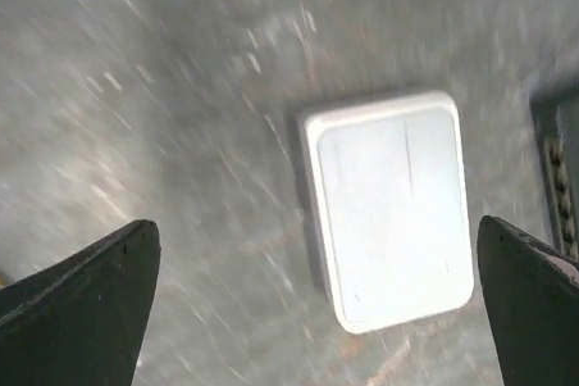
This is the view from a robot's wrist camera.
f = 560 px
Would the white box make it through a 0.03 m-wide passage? No.
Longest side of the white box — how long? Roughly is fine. 0.11 m.
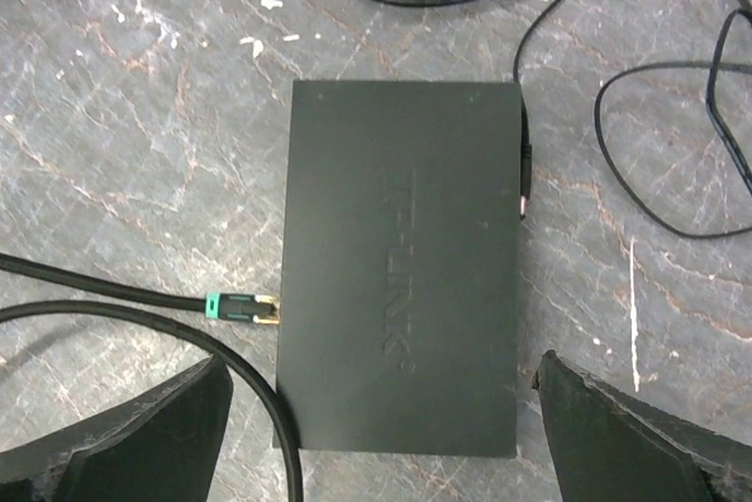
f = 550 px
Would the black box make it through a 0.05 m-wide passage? No.
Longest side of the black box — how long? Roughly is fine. 0.16 m.
